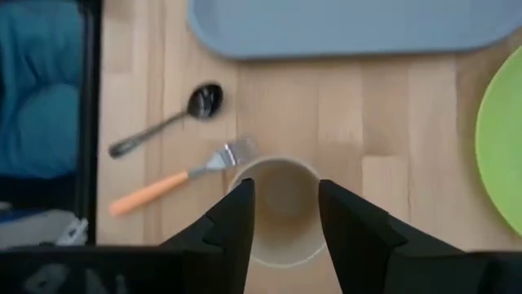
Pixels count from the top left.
In reach or out of reach: with a 300 mm straight-line reach from the fingertips, is the cup located at column 287, row 209 within reach? (Y/N) Y
quick one: does the dark spoon located at column 205, row 99 move right or left to get to the cup located at column 287, row 209? right
In the photo, which way is toward the tray located at column 247, row 28 for the gripper, vertically speaking? up
Which direction, right or left, takes the gripper farther from the tray located at column 247, row 28? right
The tray located at column 247, row 28 stays where it is. Does the dark spoon located at column 205, row 99 need to move up or down in the image to get there? up
